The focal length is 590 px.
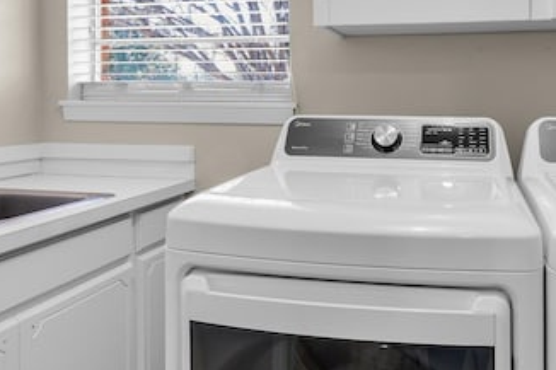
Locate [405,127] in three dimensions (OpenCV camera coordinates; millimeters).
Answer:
(367, -167, 1656)

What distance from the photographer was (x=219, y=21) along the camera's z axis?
2.18 m

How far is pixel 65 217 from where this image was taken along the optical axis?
1.50 meters

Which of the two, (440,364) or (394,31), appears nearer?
(440,364)

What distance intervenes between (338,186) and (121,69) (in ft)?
4.39

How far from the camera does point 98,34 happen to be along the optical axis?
2354mm

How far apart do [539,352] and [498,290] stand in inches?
4.4

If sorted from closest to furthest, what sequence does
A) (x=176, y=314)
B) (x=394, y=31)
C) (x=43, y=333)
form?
(x=176, y=314), (x=43, y=333), (x=394, y=31)

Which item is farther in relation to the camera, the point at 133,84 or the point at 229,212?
the point at 133,84

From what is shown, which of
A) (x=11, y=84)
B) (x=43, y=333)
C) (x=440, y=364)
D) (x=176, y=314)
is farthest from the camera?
(x=11, y=84)

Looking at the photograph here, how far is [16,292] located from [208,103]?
0.99 m

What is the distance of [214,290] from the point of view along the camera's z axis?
1.06 meters

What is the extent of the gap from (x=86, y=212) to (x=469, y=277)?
3.37 feet

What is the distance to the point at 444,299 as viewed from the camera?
93 centimetres

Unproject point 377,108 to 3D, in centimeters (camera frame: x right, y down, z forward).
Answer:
(34, -26, 194)

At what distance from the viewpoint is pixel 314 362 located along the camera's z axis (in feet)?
3.39

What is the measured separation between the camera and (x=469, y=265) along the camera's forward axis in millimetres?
910

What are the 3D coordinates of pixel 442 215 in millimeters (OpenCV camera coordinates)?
(281, 52, 979)

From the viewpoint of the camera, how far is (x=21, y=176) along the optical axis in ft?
7.48

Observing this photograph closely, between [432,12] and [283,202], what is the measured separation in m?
0.76

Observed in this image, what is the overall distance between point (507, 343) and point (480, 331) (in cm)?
5

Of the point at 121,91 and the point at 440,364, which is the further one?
the point at 121,91

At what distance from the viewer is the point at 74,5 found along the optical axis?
2336 mm
